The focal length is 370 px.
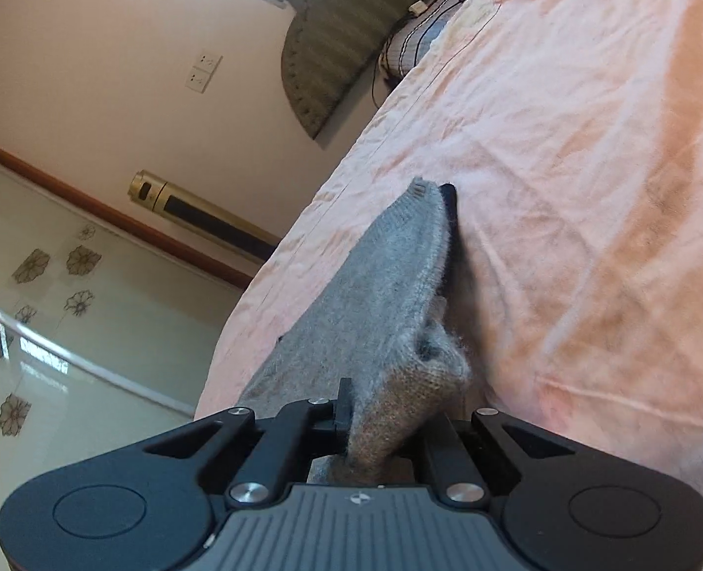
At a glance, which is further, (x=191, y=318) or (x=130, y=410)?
(x=191, y=318)

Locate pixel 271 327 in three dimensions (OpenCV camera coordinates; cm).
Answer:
(-11.8, 6.2, 53.3)

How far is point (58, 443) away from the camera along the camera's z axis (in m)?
0.676

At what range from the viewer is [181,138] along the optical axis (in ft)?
4.174

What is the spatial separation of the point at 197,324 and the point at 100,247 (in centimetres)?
56.3

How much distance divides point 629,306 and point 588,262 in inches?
1.23

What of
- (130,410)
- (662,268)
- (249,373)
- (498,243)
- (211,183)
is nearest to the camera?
(662,268)

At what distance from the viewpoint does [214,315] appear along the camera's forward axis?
1478 millimetres

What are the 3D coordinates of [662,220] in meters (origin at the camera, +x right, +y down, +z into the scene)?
(0.125, -0.028, 0.106)

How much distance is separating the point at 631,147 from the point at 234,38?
1406 millimetres

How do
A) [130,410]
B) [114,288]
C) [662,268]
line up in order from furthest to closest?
[114,288], [130,410], [662,268]

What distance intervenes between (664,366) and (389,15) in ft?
4.492

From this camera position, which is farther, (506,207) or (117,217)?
(117,217)

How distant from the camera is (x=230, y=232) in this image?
1.307 m

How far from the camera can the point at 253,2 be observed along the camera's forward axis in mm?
1014

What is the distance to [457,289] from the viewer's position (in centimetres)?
21.5

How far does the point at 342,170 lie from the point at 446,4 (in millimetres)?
588

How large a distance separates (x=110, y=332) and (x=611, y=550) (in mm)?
1364

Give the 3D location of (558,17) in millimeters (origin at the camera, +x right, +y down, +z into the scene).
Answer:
(183, -244, 223)

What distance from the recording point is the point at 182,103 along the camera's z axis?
120.2cm

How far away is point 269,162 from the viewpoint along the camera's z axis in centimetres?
135.7

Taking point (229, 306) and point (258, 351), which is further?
point (229, 306)

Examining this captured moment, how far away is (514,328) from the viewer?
0.164m
